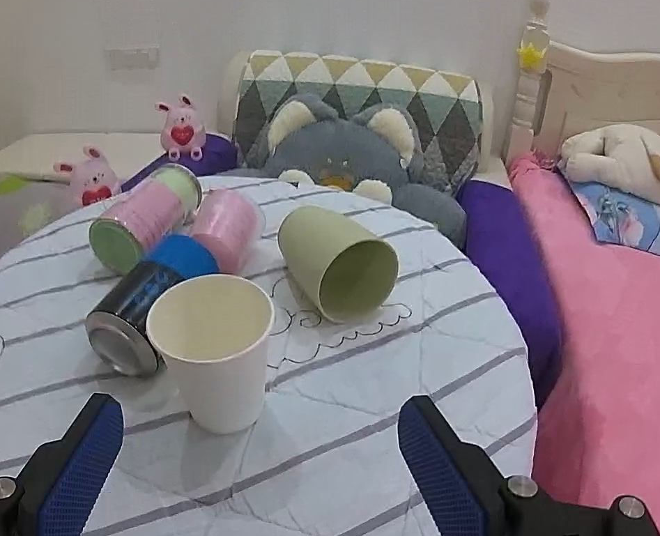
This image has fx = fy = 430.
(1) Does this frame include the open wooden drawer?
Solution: no
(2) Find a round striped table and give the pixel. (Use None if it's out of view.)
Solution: (267, 510)
